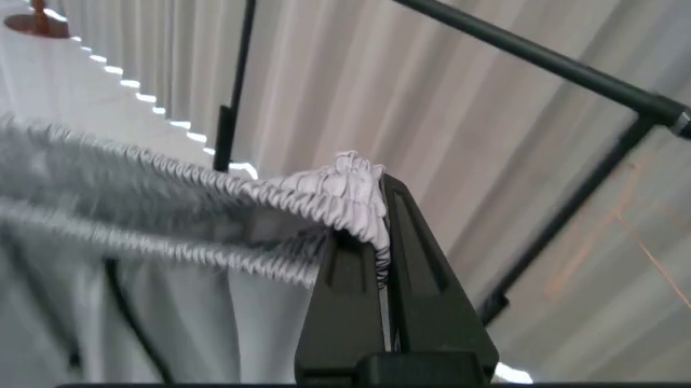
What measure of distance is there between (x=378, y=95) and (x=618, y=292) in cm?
101.6

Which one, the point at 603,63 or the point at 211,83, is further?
the point at 211,83

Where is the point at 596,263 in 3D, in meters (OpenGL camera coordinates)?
(0.776, -0.215, -1.066)

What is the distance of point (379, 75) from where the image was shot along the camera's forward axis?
4.169 feet

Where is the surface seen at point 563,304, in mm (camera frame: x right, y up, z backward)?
(732, -372, -1160)

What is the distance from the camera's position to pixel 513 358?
1331mm

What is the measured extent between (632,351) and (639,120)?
1.011 metres

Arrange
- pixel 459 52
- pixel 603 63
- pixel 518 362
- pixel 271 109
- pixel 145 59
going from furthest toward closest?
1. pixel 145 59
2. pixel 271 109
3. pixel 518 362
4. pixel 459 52
5. pixel 603 63

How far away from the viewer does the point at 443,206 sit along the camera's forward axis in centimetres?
129.3

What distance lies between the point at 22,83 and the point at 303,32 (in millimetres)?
1689

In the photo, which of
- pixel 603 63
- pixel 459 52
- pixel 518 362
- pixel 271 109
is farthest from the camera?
pixel 271 109

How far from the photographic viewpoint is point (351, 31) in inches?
50.11

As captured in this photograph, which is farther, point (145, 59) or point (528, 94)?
point (145, 59)

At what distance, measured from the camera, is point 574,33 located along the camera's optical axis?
900 mm

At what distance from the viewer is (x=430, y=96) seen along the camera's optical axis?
1193 mm

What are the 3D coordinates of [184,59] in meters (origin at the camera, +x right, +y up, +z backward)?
(-0.849, 0.709, -1.822)

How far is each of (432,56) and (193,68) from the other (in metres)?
1.290

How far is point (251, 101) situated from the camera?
1.698 meters

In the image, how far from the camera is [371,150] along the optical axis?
4.528ft

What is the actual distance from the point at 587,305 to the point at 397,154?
0.810 meters

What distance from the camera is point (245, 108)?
171.1 centimetres

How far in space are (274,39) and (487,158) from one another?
3.323ft

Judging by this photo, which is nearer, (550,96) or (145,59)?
(550,96)
